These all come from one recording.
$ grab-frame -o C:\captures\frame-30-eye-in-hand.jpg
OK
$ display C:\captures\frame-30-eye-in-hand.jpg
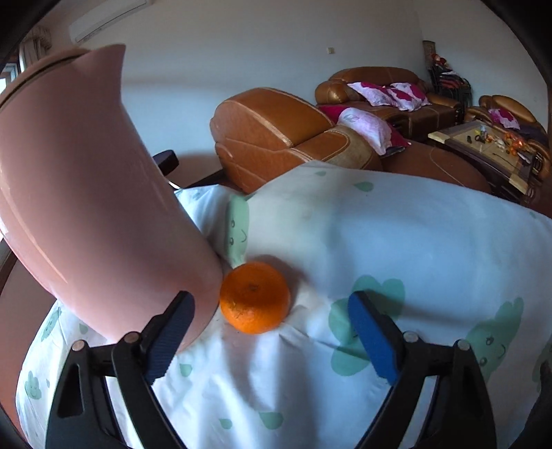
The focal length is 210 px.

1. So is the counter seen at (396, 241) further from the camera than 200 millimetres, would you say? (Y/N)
N
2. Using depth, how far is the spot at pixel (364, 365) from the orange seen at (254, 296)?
approx. 75 millimetres
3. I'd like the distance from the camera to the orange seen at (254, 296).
approx. 112 millimetres
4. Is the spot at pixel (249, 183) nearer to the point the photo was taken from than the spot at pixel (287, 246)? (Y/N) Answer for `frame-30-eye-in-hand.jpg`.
N
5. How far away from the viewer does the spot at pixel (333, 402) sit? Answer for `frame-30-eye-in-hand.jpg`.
approx. 84 millimetres
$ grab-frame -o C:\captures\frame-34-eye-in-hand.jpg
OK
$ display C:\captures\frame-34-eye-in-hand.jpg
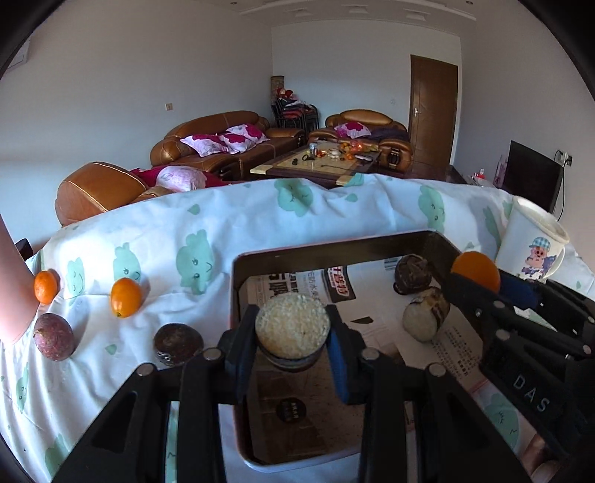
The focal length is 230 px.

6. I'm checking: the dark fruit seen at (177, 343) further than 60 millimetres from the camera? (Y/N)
Y
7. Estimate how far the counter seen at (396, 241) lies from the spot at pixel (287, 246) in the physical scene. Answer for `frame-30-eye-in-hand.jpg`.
approx. 61 millimetres
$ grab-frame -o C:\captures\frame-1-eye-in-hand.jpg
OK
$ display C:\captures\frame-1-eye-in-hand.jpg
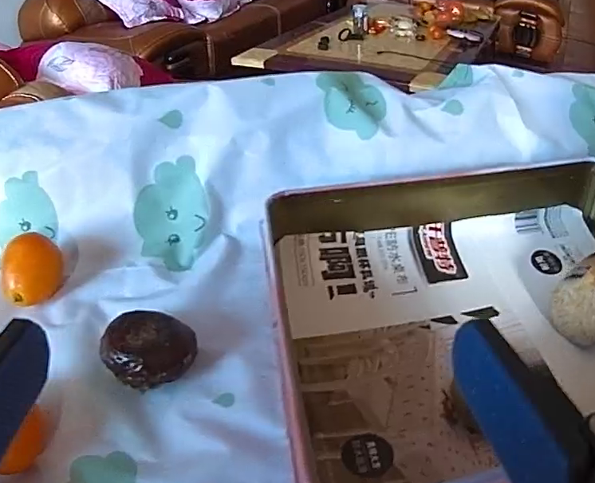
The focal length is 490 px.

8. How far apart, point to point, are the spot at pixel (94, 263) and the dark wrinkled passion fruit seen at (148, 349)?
approx. 93 millimetres
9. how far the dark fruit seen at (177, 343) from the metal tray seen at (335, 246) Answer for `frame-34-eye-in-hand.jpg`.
approx. 146 millimetres
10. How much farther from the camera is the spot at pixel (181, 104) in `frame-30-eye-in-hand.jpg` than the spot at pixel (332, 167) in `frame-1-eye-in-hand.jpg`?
1253 millimetres
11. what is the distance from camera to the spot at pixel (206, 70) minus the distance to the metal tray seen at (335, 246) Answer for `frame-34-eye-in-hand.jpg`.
approx. 2010 millimetres
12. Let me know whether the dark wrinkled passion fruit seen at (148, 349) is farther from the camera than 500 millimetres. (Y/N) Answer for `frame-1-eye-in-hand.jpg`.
N
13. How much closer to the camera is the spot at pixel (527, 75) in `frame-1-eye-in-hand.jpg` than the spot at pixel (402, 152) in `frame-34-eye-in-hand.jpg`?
2377 millimetres
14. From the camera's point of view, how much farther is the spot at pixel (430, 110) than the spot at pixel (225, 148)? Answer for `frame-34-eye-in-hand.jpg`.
approx. 735 millimetres
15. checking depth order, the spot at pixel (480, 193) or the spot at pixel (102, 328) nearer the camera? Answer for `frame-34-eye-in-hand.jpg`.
the spot at pixel (102, 328)
